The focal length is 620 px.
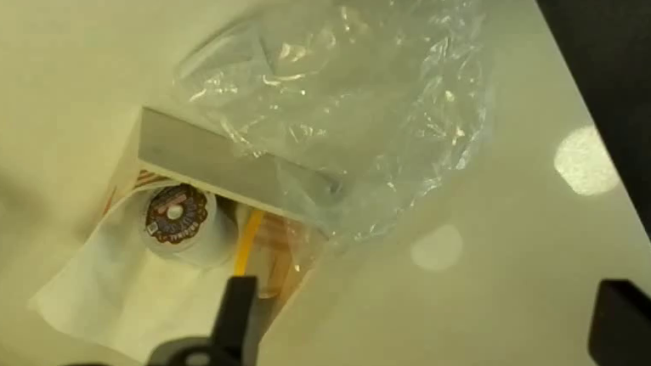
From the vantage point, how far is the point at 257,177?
0.380m

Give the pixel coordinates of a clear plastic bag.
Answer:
[353, 95]

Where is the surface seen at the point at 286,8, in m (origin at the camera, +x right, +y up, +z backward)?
(-0.022, 0.098, -0.362)

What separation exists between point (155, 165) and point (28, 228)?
0.452ft

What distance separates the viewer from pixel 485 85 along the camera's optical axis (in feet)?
1.347

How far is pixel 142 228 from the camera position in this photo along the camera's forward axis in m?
0.360

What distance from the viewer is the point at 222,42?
359mm

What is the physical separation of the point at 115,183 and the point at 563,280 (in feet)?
1.232

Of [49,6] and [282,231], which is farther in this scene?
[282,231]

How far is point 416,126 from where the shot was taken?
15.47 inches

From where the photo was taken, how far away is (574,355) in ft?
1.968

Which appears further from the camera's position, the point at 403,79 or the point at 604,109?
the point at 604,109

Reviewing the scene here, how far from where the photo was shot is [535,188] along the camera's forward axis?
473 mm

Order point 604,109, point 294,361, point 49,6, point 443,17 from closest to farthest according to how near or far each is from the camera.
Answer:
point 49,6 < point 443,17 < point 294,361 < point 604,109

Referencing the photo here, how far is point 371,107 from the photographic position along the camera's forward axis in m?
0.391

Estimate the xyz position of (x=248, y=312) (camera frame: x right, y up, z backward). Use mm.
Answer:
(-17, -28, -134)

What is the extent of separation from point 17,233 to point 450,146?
0.968ft

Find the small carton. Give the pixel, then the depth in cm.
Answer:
(234, 167), 37.8 cm

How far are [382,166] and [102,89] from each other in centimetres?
17.3
